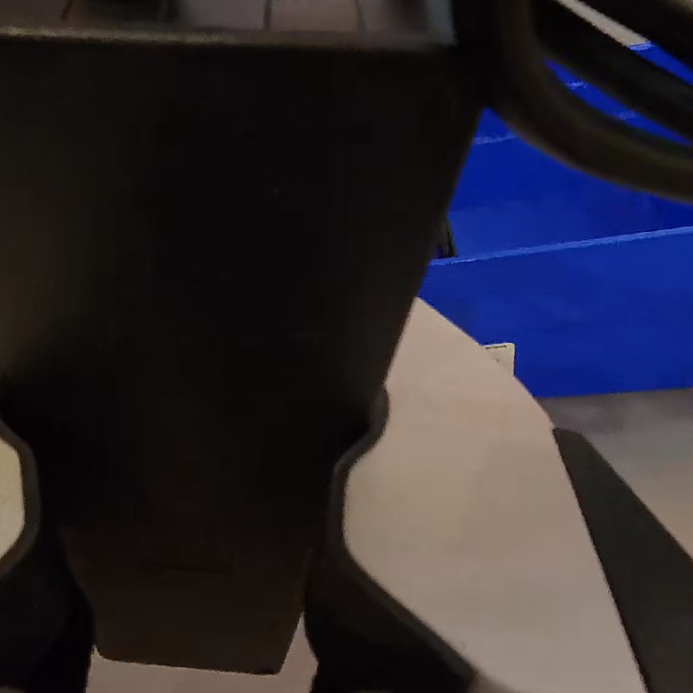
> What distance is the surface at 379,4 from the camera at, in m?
Depth: 0.059 m.
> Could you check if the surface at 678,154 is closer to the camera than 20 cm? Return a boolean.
True
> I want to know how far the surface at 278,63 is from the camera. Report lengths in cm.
5.6 cm, roughly.
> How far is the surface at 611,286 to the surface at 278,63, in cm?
~30.2 cm
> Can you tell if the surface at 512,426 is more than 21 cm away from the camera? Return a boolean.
False
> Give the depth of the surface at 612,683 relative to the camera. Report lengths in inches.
About 2.8 in from the camera.
